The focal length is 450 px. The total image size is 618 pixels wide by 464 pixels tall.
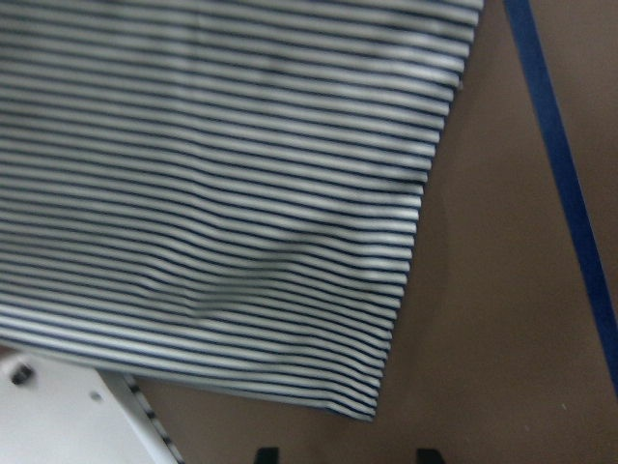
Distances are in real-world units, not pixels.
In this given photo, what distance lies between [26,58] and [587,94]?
0.903 feet

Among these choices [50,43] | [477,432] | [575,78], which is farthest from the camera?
[477,432]

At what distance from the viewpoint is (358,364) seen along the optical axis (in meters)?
0.255

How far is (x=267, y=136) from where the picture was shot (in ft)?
0.737

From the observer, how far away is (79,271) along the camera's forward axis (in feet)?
0.856

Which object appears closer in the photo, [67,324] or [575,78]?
[575,78]

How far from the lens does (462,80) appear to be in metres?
0.209

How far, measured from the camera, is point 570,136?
0.691 feet

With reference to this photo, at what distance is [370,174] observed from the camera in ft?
0.731

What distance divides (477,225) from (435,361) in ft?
0.264

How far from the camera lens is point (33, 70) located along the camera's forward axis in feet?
0.751

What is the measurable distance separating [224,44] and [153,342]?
17.0cm

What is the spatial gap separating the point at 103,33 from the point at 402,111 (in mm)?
152

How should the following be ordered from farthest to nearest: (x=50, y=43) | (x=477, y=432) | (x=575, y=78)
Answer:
1. (x=477, y=432)
2. (x=50, y=43)
3. (x=575, y=78)

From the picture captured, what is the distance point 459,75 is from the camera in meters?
0.207

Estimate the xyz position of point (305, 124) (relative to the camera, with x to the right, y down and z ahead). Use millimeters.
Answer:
(-2, -53, 221)

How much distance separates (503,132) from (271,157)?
11.3cm

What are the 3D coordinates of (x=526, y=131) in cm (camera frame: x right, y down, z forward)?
(10.3, -4.7, 21.2)

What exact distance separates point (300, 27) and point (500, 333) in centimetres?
18.8

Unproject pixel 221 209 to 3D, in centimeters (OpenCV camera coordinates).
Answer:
(-4.7, -1.1, 23.5)

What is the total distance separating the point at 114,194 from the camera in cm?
24.5

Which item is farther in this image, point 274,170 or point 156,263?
point 156,263

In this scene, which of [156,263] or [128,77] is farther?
[156,263]
